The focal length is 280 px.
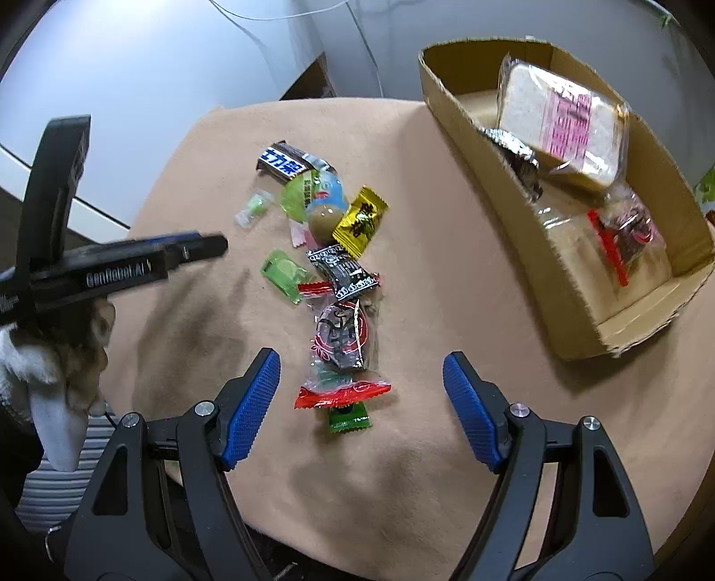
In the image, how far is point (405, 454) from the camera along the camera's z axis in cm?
14.8

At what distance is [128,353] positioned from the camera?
23.0 centimetres

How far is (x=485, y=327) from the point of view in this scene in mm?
160

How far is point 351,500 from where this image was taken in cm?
14.4

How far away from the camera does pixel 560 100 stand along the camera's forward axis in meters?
0.132

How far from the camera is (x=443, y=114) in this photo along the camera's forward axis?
0.180m

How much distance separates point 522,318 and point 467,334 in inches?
1.53

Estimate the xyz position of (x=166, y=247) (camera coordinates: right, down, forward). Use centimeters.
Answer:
(-11.4, -2.0, 13.4)

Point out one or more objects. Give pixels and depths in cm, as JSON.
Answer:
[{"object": "chocolate bar", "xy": [286, 163], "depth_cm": 21.6}, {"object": "yellow candy", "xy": [361, 221], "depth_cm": 18.5}, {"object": "tan tablecloth", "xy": [429, 447], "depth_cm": 14.6}, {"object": "dark red-ended packet", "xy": [342, 339], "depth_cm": 15.3}, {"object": "cardboard box", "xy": [576, 295], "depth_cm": 9.2}, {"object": "bagged bread slice", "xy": [561, 120], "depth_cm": 13.6}]

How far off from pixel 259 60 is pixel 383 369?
0.592m

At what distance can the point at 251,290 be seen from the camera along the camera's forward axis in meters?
0.209

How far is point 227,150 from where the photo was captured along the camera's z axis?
0.278m

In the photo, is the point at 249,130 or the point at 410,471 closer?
the point at 410,471

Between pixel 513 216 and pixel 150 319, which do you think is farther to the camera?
pixel 150 319

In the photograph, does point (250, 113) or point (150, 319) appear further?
point (250, 113)

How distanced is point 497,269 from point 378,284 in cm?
8.1

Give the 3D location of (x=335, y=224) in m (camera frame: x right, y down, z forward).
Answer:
(-0.016, -0.040, 0.187)

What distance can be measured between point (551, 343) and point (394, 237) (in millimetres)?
131
